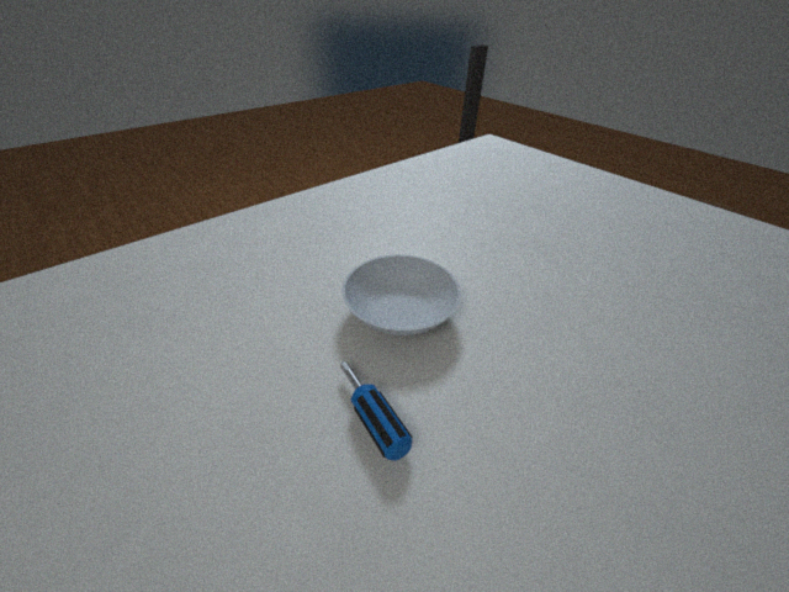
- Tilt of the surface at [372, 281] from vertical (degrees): 45
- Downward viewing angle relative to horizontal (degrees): 40
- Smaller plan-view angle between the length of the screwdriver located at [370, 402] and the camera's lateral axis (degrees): 58
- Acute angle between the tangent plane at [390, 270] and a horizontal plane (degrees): 52
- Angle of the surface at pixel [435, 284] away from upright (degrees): 41
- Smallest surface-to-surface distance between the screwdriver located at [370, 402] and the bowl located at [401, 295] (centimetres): 3.9
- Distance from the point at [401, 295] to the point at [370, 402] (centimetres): 15.3
